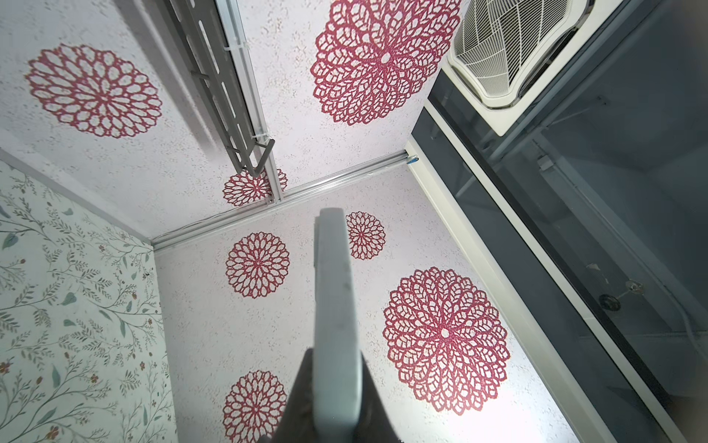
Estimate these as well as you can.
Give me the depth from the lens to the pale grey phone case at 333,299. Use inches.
2.9 in
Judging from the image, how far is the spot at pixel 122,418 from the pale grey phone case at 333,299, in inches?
24.6 in
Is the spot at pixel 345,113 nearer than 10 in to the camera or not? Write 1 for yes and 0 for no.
0
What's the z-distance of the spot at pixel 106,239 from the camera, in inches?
22.4 in
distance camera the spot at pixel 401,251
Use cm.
85.1 cm
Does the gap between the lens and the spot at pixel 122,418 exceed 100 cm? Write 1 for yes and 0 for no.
0
